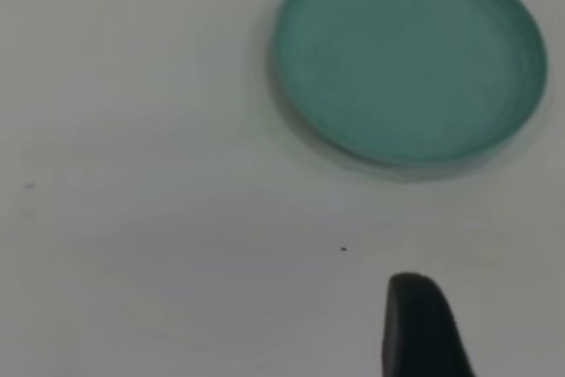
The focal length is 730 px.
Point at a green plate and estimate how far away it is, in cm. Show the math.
Pixel: (409, 59)
Endpoints: (274, 57), (546, 57)
Size in pixels = 546 − 274 = 272 px
True size ≈ 19.9 cm
Depth = focal length × true size ÷ size in pixels = 730 × 19.9 ÷ 272 = 53.4 cm
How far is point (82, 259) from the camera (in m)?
0.462
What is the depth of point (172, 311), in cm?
44.8
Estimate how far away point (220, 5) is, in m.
0.567
